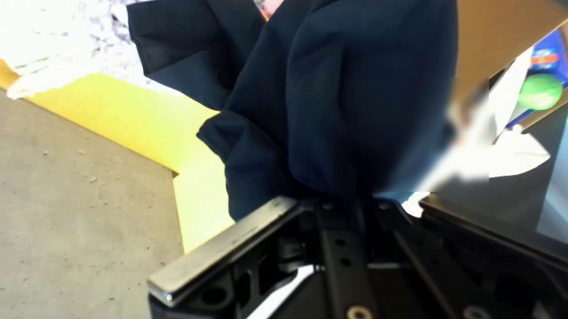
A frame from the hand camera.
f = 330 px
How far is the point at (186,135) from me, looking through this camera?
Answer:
That's 80.8 centimeters.
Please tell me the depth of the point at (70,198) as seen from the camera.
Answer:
It's roughly 58.5 centimeters from the lens.
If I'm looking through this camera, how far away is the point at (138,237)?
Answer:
Maybe 66.6 centimeters.
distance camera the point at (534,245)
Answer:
10.0 centimeters from the camera.
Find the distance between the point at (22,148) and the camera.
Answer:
I'd say 56.3 centimeters.
